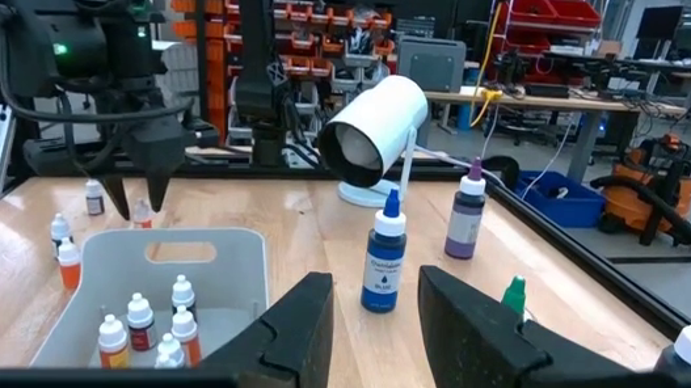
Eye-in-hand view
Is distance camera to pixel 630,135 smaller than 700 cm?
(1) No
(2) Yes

2

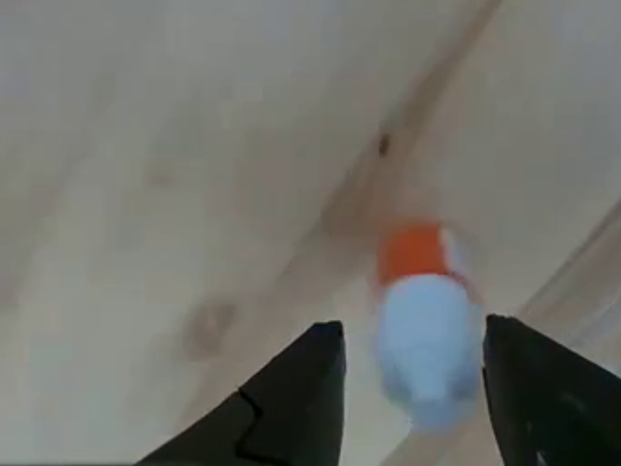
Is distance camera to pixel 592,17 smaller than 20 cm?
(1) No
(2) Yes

2

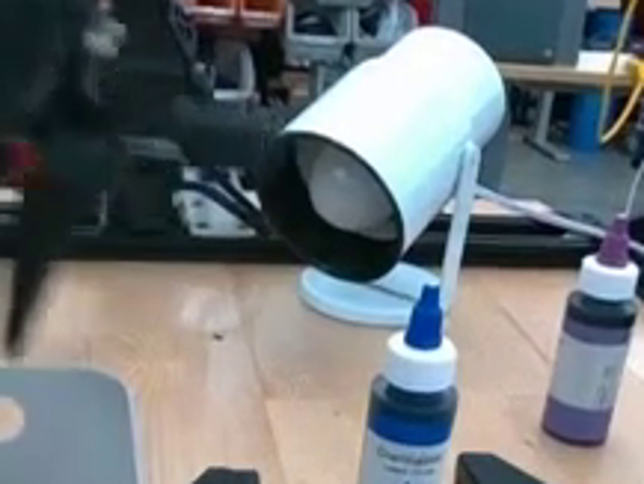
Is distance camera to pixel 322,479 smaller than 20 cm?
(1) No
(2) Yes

1

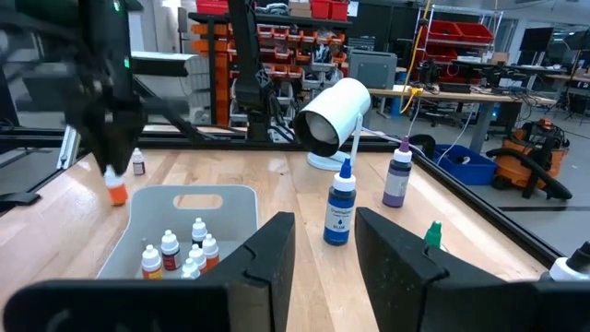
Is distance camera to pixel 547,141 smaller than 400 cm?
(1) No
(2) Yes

2

